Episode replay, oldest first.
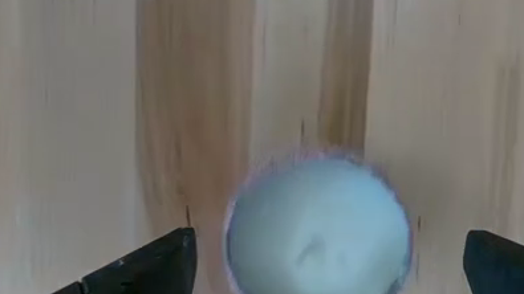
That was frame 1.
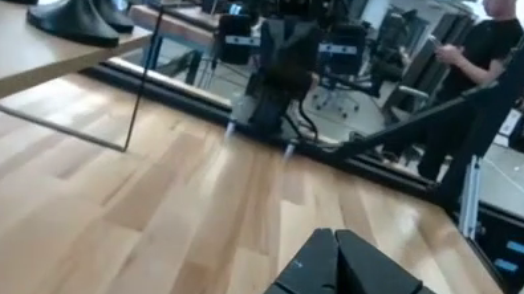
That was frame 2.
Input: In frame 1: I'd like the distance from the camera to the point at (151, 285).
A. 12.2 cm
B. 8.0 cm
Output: B.
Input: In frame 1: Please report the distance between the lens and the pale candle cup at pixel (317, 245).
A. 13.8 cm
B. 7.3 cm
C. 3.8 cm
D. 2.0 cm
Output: A.
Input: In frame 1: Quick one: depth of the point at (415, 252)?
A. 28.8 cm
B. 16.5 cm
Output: B.
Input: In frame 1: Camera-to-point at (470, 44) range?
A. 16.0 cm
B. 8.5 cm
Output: A.
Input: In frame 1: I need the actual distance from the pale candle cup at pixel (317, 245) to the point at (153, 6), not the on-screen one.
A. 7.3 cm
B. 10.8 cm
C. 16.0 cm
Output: B.
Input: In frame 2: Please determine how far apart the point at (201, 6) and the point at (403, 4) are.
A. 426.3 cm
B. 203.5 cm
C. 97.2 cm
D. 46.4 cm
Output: B.
